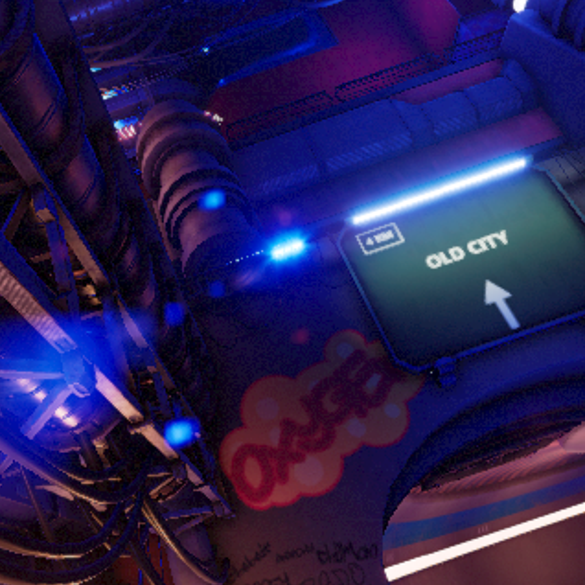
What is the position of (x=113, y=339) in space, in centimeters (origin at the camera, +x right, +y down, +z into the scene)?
(-255, 66, 797)

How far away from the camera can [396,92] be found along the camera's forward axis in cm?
2752

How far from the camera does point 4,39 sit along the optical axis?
537cm

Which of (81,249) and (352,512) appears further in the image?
(352,512)

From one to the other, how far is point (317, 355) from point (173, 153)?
28.0 feet

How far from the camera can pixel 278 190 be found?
989 inches

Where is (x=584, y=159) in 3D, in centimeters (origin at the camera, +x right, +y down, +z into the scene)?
(990, -465, 2259)

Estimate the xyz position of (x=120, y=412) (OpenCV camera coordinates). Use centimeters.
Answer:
(-239, 165, 777)

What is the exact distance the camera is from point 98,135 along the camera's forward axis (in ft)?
28.8

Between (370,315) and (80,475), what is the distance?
14.4 m

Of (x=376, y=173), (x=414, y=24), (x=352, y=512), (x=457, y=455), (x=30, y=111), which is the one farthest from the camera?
(x=414, y=24)

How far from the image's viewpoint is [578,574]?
5118cm

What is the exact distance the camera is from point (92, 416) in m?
7.42

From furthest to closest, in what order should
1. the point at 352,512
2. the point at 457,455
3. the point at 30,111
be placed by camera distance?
1. the point at 457,455
2. the point at 352,512
3. the point at 30,111

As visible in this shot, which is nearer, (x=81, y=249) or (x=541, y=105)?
(x=81, y=249)

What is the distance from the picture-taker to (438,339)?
63.3ft

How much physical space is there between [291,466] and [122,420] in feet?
34.8

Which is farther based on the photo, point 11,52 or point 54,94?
point 54,94

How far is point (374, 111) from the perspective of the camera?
26.4 m

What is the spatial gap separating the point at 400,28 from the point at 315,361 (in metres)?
30.4

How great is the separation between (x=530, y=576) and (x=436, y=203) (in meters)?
38.7

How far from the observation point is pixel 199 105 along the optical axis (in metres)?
40.7

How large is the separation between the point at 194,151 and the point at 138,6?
23.4 meters
